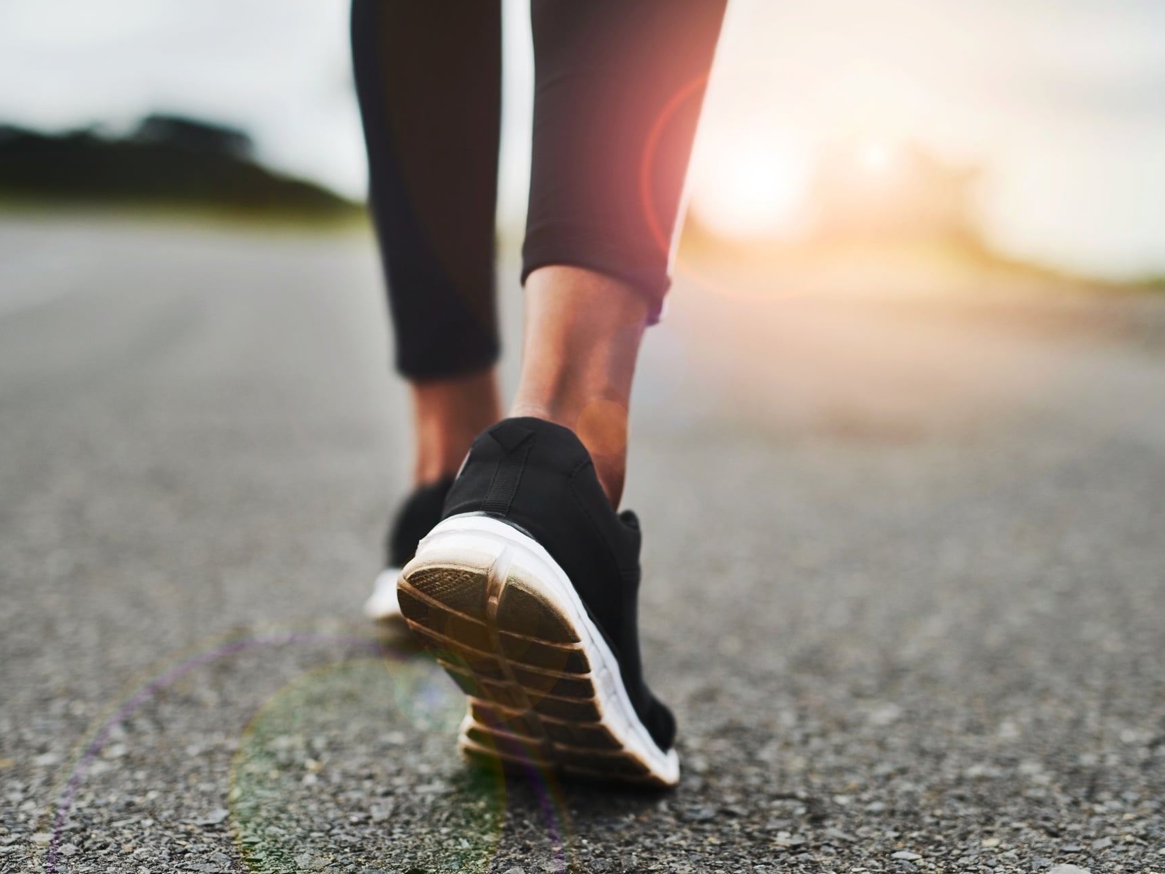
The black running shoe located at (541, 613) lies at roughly 72.7 cm from the camera.
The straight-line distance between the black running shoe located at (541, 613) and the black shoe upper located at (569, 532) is 5.6 cm.
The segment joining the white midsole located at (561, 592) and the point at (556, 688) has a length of 6.4 cm.
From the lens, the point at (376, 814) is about 83.7 cm away.
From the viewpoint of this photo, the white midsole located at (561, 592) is 73.3 cm away.
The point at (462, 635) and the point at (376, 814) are 15.4 cm apart.
